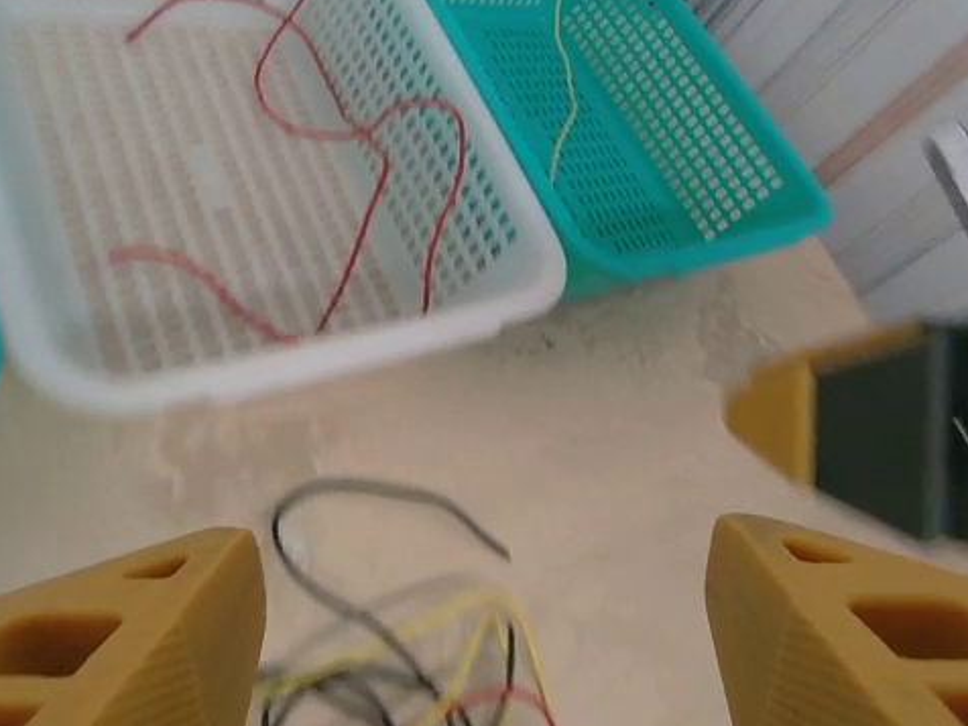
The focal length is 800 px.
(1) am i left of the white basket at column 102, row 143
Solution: Nope
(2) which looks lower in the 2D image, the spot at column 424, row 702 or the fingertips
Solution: The spot at column 424, row 702
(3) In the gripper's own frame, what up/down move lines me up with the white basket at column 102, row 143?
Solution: Down: 6.5 cm
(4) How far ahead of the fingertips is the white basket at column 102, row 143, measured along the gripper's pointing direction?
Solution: About 37.0 cm
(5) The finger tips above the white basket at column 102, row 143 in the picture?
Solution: Nope
